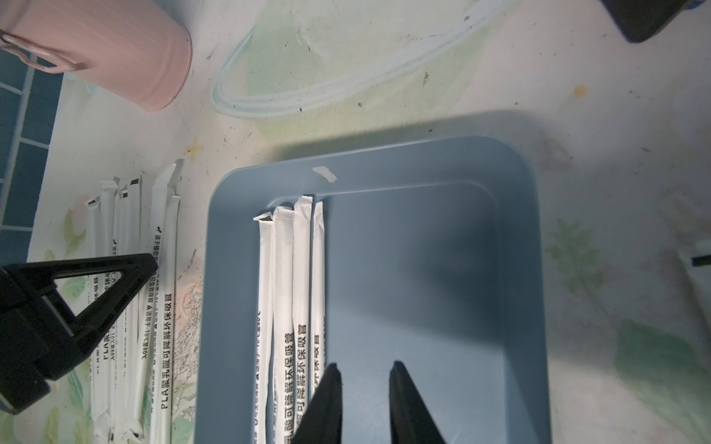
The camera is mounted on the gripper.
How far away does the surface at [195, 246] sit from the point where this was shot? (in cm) 22.6
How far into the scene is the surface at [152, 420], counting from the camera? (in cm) 22.2
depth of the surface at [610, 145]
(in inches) 5.1
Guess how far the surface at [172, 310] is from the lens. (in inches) 8.9
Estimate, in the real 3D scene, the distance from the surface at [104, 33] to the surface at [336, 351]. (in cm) 28.8
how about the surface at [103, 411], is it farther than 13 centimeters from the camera yes
